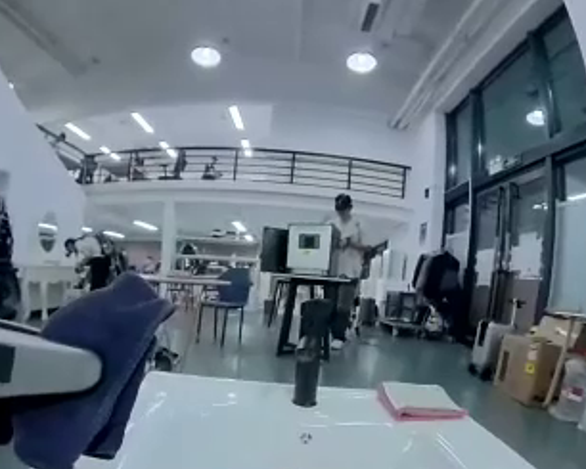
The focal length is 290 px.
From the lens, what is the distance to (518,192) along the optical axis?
11.363 ft

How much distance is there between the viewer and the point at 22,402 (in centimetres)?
10.3

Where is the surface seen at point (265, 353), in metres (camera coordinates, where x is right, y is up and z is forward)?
(-0.265, -1.116, 2.587)

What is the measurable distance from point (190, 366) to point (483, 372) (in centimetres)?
264.5

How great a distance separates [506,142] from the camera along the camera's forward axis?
3739 mm

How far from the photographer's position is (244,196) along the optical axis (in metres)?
5.795

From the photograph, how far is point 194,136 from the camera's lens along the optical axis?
599.9cm

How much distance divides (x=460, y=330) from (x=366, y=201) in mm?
3010

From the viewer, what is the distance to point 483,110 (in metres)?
4.418

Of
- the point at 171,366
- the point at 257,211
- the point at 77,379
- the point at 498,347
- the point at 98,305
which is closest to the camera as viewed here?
the point at 77,379

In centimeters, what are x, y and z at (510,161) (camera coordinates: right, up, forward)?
(287.2, 115.6, 358.7)

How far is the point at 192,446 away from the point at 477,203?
5.028 m

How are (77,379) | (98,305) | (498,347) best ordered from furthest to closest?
(498,347) > (98,305) > (77,379)

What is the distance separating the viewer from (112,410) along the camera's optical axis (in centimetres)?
13.3

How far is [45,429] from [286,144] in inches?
245.98

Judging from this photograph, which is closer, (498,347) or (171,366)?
(171,366)

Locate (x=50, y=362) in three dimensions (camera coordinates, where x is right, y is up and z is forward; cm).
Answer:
(-12.8, -5.7, 11.3)

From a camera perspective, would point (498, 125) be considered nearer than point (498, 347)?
No

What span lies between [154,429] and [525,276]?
3984 millimetres

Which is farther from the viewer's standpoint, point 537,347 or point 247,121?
point 247,121

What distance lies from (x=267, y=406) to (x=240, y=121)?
6.232m

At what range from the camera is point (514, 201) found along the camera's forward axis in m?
3.503

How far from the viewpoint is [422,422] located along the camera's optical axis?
38.3cm
